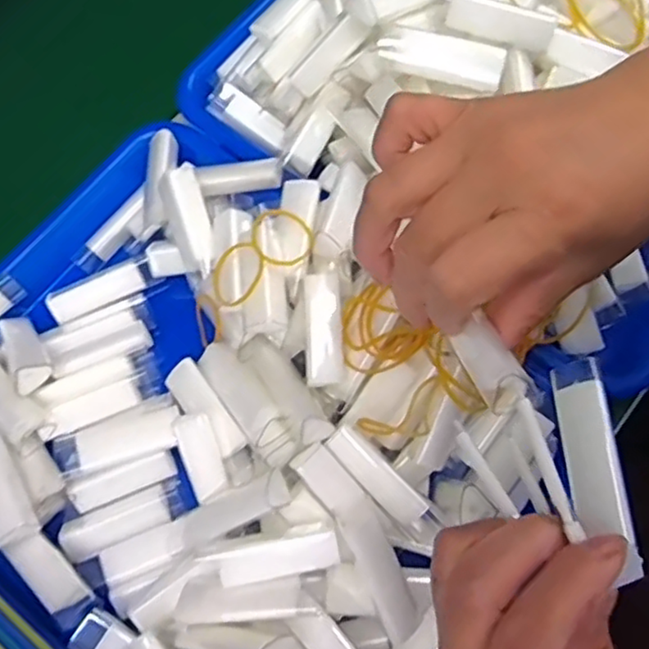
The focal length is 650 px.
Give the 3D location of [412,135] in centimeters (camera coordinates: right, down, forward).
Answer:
(3.2, -6.8, 23.3)

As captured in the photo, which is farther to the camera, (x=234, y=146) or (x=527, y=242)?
(x=234, y=146)

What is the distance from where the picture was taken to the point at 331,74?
37.5 cm

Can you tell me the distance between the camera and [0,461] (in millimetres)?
333

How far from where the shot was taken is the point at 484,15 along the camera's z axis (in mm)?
327

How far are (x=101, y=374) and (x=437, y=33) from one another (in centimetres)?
25.5

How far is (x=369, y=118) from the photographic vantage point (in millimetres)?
355

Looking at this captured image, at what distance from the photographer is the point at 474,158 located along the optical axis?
0.715 ft

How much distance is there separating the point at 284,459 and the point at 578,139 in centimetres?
19.9

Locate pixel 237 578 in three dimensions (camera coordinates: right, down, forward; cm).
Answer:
(-3.9, 11.5, 29.7)

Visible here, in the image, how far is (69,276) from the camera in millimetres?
392

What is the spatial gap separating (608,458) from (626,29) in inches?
10.22

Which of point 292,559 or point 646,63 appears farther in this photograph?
point 292,559

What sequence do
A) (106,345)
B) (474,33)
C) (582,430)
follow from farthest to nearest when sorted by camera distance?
(106,345), (474,33), (582,430)

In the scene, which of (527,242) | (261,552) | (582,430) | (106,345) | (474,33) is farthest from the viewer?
(106,345)

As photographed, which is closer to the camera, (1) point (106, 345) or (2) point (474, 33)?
(2) point (474, 33)

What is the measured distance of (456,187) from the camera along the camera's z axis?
0.221 meters

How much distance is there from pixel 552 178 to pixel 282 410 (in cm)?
17.9

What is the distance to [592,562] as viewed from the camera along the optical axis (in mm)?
185

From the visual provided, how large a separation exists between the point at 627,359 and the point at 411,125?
0.670 ft

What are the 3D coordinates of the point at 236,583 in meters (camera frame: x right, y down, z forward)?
(-0.040, 0.116, 0.296)

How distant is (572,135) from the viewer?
0.210 meters

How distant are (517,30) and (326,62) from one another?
0.348 feet
